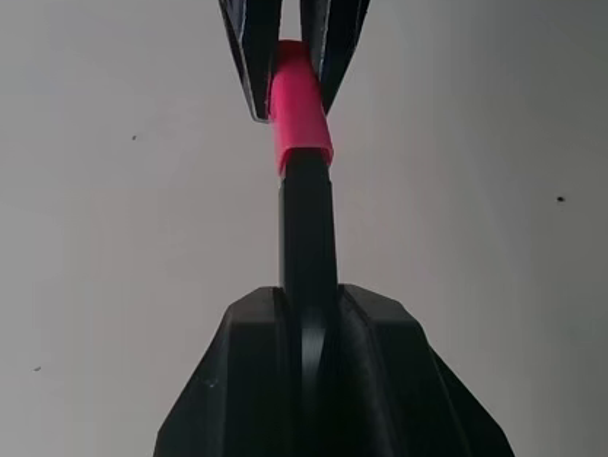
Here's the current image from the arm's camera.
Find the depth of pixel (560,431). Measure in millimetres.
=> ~138 millimetres
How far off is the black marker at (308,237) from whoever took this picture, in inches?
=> ~3.8 inches
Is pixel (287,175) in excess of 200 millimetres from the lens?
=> nope
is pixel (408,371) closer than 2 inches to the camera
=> nope
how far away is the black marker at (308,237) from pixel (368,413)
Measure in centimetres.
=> ~3.6 centimetres
